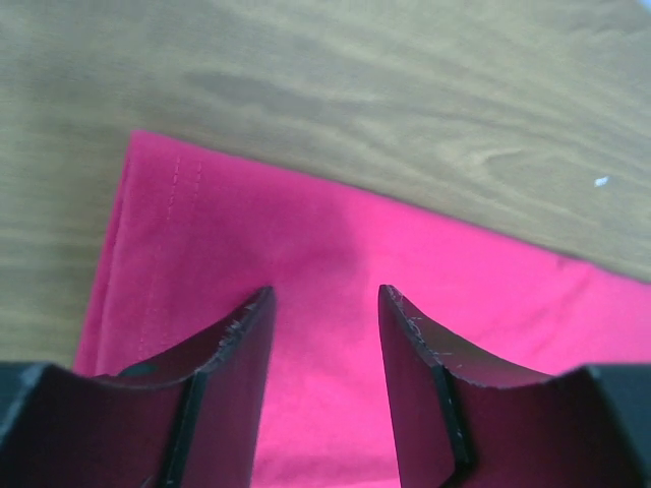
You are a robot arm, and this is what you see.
Q: What direction, left or right, puts the gripper in line with the fabric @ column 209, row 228? Tell me briefly.
A: It's left for the fabric.
